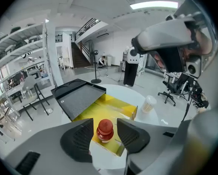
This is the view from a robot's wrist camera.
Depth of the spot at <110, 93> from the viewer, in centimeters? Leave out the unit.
39.4
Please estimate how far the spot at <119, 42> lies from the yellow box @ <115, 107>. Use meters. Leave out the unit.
4.325
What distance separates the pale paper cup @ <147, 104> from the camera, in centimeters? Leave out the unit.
22.6
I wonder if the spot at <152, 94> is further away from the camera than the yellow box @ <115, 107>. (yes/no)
yes
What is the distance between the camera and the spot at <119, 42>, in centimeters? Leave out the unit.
322.4
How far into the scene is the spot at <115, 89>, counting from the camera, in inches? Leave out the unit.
17.6
